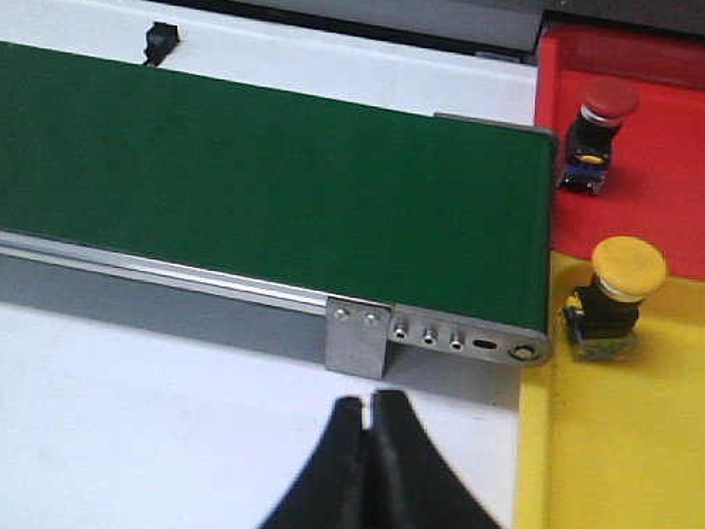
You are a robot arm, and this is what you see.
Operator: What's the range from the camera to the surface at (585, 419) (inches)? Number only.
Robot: 15.1
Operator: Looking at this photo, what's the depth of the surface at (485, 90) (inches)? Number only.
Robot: 22.4
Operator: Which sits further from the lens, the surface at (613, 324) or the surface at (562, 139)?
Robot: surface at (562, 139)
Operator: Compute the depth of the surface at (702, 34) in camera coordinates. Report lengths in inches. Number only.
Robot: 20.9
